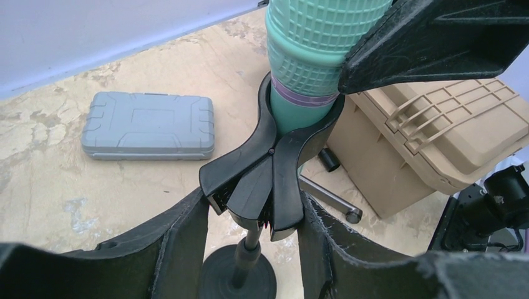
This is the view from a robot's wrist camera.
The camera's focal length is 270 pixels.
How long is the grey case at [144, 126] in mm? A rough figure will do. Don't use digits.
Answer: One hundred ninety-four millimetres
